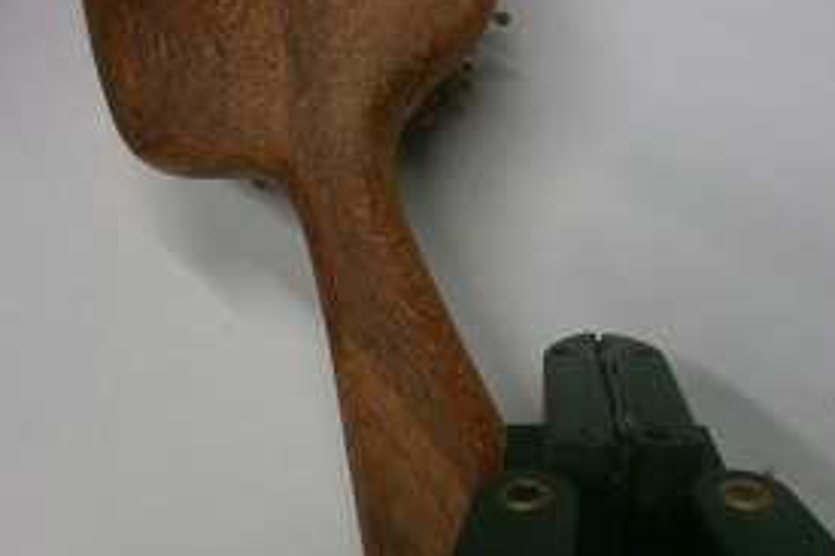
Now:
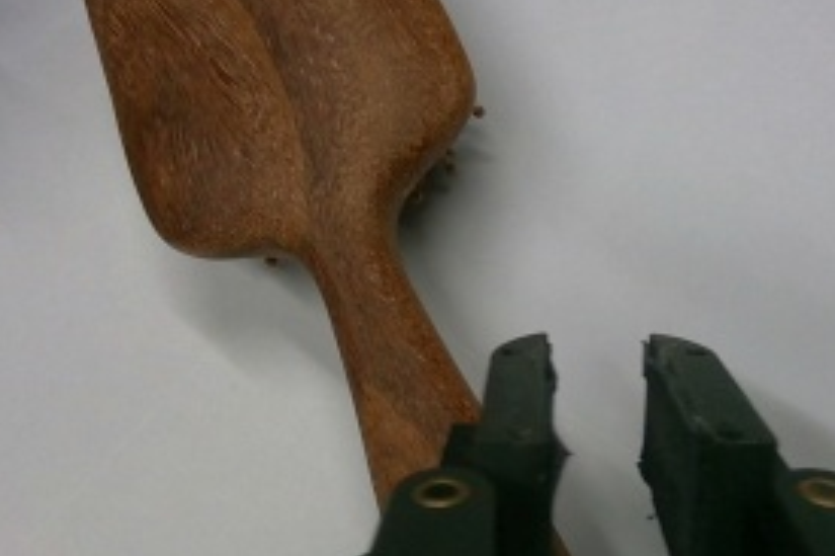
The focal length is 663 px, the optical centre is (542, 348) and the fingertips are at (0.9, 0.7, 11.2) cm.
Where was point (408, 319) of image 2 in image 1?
[398, 265]
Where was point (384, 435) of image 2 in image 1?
[361, 401]
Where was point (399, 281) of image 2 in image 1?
[392, 218]
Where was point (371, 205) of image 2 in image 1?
[364, 124]
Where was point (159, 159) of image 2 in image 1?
[125, 54]
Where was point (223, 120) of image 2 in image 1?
[196, 9]
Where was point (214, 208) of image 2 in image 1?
[183, 117]
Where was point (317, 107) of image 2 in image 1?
[305, 0]
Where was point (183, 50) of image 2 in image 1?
out of view
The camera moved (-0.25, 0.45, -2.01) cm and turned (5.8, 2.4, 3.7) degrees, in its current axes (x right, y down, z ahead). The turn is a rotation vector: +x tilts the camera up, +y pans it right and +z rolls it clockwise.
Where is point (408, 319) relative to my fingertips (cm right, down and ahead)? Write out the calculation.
Match in image 1: (398, 265)
Lens distortion: small
Without the rotation = (398, 265) rotated by (-5.8, -2.4, -3.7) degrees = (367, 342)
Shift in x = 367 - 408 = -41 px
Pixels from centre = 367 - 542 = -175 px
Depth = (focal length × move right - pixels from centre × move ahead) / shift = (663 × (-0.25) - (-175) × (-2.01)) / (-41) = (-165.75 - 351.75) / (-41) = -517.5 / (-41) = 12.6 cm
Right of the camera = (x - centre x) × depth / focal length = (408 - 542) × 12.6 / 663 = -2.5 cm
Down from the camera = (y - centre y) × depth / focal length = (319 - 348) × 12.6 / 663 = -0.6 cm
From the fingertips = (right, down, depth) - fingertips = (-2.5, -0.6, 12.6) - (0.9, 0.7, 11.2) = (-3.4, -1.3, 1.4) cm
Between the fingers? no
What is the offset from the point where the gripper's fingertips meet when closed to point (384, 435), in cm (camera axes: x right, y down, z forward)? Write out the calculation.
Match in image 1: (361, 401)
Lens distortion: small
Without the rotation = (361, 401) rotated by (-5.8, -2.4, -3.7) degrees = (334, 483)
Shift in x = 334 - 384 = -50 px
Pixels from centre = 334 - 542 = -208 px
Depth = (focal length × move right - pixels from centre × move ahead) / shift = (663 × (-0.25) - (-208) × (-2.01)) / (-50) = (-165.75 - 418.08) / (-50) = -583.83 / (-50) = 11.7 cm
Right of the camera = (x - centre x) × depth / focal length = (384 - 542) × 11.7 / 663 = -2.8 cm
Down from the camera = (y - centre y) × depth / focal length = (435 - 348) × 11.7 / 663 = 1.5 cm
From the fingertips = (right, down, depth) - fingertips = (-2.8, 1.5, 11.7) - (0.9, 0.7, 11.2) = (-3.7, 0.8, 0.5) cm
Between the fingers? maybe
